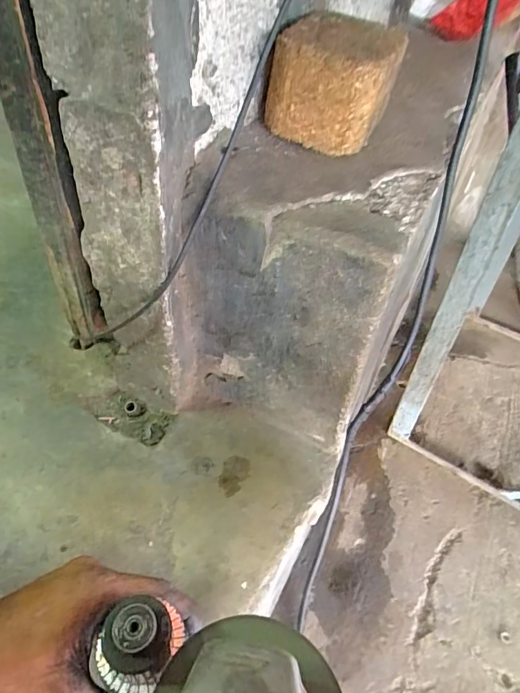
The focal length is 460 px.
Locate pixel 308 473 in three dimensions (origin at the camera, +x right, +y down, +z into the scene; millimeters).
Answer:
(54, 142, 514)

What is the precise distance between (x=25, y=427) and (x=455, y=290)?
1.826ft

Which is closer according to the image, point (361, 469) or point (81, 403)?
point (81, 403)

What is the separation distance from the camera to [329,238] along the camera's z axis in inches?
14.27

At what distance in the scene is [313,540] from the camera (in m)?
0.695

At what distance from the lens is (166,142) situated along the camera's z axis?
34.2cm

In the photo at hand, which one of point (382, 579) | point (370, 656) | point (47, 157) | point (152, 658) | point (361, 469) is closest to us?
point (152, 658)

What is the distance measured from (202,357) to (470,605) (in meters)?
0.526

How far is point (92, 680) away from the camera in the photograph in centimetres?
27.1

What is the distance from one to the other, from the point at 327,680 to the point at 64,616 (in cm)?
15.6

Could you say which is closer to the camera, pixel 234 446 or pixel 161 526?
pixel 161 526

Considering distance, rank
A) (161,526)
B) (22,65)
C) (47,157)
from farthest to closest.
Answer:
(161,526), (47,157), (22,65)

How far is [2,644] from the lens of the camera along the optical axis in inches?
10.25

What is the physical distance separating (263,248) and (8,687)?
0.335m

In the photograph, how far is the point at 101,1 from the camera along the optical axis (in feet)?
0.952

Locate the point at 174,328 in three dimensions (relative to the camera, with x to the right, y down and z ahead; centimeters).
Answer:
(-8.6, -1.8, 45.8)

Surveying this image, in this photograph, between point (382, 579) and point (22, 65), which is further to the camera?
point (382, 579)

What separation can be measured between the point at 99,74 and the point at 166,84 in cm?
4.7

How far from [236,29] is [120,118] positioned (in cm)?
14.1

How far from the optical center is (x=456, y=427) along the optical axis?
86.8 centimetres

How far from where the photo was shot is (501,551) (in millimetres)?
716

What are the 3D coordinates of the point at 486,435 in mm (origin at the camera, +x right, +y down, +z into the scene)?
(421, 166, 863)

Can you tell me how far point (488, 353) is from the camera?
1.011 m
